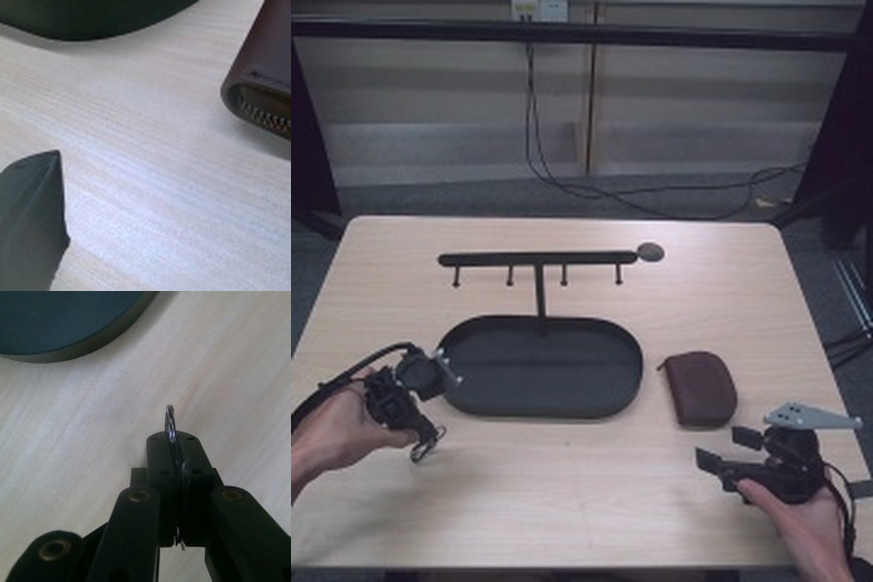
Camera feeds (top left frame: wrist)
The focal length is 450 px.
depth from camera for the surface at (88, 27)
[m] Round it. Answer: 0.22
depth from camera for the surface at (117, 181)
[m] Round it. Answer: 0.17
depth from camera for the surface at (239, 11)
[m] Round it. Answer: 0.21
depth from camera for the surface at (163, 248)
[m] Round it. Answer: 0.15
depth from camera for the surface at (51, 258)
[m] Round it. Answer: 0.09
